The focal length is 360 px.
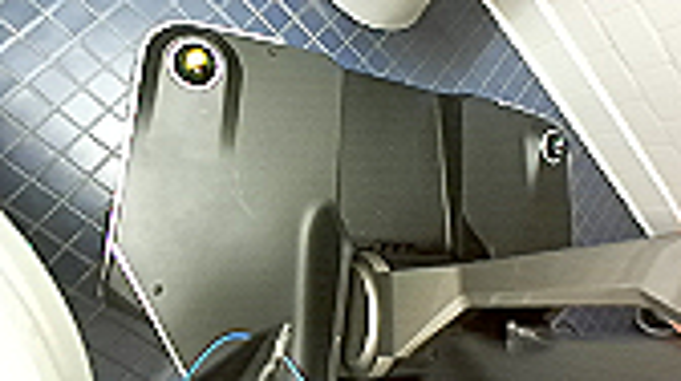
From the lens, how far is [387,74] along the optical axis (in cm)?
80.4

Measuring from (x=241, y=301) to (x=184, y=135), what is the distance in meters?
0.183

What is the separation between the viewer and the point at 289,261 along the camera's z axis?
1.317 feet

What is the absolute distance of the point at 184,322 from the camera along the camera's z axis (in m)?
0.351

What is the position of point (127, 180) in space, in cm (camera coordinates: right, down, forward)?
(-20.1, -1.9, 35.0)

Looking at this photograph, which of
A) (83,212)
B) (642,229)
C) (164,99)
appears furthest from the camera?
(642,229)

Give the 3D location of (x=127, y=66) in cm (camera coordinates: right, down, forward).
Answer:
(-34.9, -22.5, 60.9)

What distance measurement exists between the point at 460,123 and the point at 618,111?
704 mm

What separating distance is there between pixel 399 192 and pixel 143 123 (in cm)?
32.4

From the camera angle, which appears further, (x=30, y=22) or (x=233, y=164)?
(x=30, y=22)

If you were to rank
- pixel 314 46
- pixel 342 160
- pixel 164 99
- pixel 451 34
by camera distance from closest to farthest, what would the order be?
pixel 164 99
pixel 342 160
pixel 314 46
pixel 451 34

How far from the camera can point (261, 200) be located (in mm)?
400

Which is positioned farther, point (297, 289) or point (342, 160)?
point (342, 160)

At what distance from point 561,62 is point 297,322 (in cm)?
96.0

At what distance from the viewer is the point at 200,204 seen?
374mm

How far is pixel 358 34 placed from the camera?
777 mm

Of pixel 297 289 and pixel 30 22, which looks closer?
pixel 297 289

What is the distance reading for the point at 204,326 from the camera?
0.359 metres

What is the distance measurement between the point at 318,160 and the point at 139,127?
0.626ft

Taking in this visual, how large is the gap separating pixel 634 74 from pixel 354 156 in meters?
0.803

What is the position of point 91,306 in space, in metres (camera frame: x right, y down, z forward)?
(-0.400, 0.174, 0.591)

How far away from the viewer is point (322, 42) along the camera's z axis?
0.744 m

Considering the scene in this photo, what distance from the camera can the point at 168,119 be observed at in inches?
14.65
